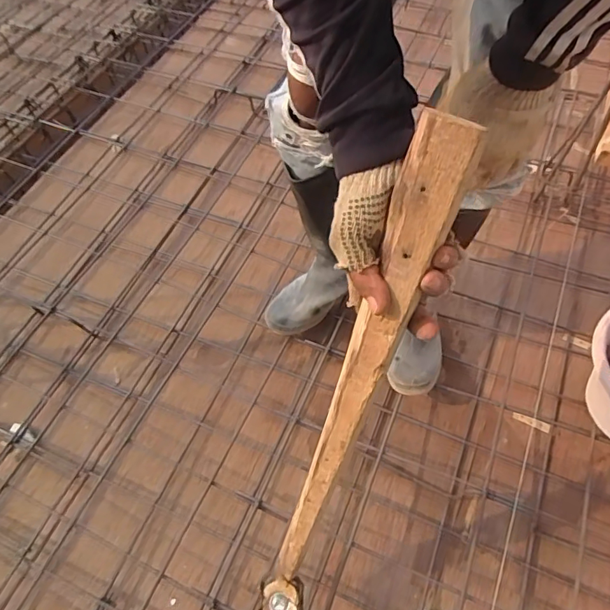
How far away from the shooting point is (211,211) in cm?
124.5

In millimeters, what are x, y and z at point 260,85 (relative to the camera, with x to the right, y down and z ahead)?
(-142, -704, 1540)

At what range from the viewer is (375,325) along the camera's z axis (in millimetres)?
395

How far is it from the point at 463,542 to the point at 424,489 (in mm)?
102

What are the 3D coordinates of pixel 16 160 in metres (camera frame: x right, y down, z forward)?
(-0.858, -0.429, 1.429)

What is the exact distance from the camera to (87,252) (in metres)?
1.21

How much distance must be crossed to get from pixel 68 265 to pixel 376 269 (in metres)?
1.04

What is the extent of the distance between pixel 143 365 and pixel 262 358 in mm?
259

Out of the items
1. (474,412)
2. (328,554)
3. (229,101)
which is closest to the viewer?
(328,554)

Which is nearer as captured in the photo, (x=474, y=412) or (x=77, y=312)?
(x=474, y=412)

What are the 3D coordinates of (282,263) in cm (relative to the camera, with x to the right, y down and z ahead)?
(-5.5, -10.1, 116.4)

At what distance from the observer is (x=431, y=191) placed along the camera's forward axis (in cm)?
32.8

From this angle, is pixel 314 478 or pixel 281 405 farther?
pixel 281 405

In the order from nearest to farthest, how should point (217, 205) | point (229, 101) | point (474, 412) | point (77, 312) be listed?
point (474, 412)
point (77, 312)
point (217, 205)
point (229, 101)

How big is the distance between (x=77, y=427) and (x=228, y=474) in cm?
33.6

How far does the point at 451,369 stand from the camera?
0.98 metres

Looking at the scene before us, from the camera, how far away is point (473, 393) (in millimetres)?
947

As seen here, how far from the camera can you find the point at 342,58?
36.3cm

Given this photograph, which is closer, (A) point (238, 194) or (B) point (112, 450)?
(B) point (112, 450)

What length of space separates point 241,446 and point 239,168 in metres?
0.79

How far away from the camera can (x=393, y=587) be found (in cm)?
78.0

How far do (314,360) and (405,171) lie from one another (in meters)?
0.70

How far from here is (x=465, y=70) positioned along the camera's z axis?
0.51 m
